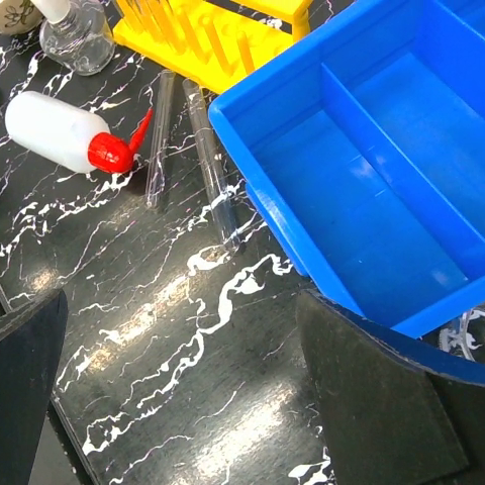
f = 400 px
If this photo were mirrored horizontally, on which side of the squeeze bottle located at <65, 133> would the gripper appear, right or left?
left
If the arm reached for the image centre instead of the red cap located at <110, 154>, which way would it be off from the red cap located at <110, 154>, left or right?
right
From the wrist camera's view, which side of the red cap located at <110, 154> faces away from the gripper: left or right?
left
